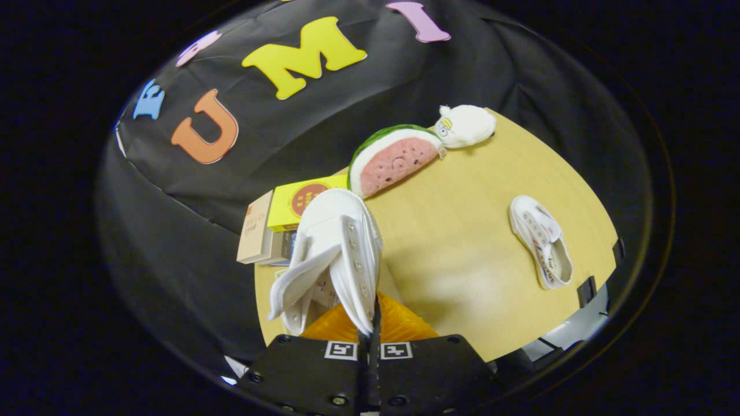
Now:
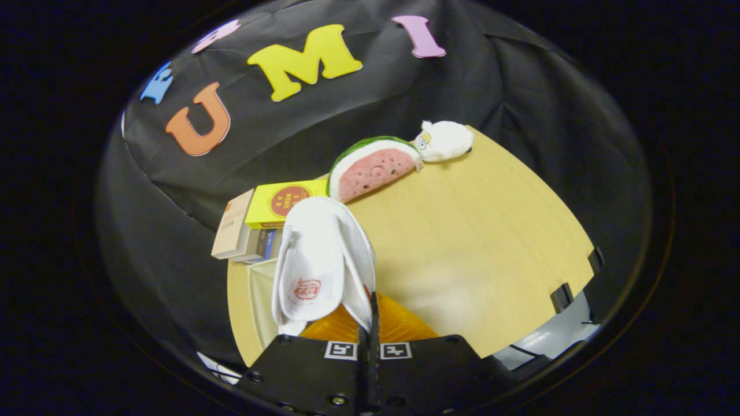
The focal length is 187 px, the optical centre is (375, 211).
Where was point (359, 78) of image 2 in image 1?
[365, 67]
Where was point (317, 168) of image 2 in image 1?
[335, 164]
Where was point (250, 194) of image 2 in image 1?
[269, 196]
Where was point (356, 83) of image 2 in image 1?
[363, 73]
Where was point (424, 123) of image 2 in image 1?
[442, 109]
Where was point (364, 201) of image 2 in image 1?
[387, 194]
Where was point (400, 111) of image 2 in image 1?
[413, 99]
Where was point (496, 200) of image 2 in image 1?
[524, 188]
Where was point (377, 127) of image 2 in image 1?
[391, 118]
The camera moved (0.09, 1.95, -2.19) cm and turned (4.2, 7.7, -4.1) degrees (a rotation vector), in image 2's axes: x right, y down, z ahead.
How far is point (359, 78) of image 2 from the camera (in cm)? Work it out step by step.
In image 1: (365, 67)
Lens distortion: too large to triangulate
Depth ~ 49.8 cm
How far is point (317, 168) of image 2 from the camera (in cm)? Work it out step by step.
In image 1: (335, 164)
Lens distortion: too large to triangulate
Depth ~ 74.4 cm
